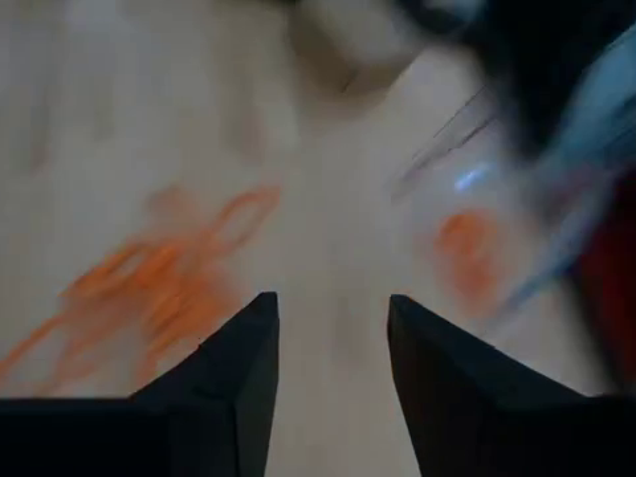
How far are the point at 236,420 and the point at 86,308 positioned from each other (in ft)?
0.847

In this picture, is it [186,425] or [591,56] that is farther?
[591,56]

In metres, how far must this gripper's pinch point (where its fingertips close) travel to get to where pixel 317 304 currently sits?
0.249

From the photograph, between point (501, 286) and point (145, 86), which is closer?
point (145, 86)

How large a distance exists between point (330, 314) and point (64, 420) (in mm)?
328

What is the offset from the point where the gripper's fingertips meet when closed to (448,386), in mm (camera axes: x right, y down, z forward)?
(18, 5, -39)

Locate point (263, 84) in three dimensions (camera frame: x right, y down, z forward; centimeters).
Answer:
(-5.7, -15.9, 44.2)

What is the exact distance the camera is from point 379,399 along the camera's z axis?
0.344 metres

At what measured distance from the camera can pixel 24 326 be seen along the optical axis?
256 millimetres

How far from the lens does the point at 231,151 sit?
15.21 inches

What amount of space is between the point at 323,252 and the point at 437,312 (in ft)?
0.406

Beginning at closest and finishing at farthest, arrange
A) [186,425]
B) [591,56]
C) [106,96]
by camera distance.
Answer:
1. [186,425]
2. [591,56]
3. [106,96]

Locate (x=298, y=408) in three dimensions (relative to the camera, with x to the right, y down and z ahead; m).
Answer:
(-0.014, 0.124, 0.311)

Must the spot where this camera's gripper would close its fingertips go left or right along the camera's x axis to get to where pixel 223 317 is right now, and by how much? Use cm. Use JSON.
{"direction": "left", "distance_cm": 7.4}

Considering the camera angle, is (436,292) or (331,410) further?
(436,292)

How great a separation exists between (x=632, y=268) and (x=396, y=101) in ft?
3.464

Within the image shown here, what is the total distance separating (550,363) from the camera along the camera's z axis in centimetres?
44.4

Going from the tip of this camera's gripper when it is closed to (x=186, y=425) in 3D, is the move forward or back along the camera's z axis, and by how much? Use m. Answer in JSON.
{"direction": "back", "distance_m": 0.068}

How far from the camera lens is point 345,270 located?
15.11 inches

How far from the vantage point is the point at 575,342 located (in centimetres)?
47.4

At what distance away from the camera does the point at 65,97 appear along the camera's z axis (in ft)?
1.109

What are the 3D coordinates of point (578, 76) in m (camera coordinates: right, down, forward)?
(0.120, -0.075, 0.206)

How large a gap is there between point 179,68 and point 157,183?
0.441 feet

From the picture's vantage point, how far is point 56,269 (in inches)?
10.96

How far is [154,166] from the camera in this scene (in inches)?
13.60

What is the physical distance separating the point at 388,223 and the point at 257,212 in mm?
137

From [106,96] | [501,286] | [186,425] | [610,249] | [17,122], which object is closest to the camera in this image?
[186,425]
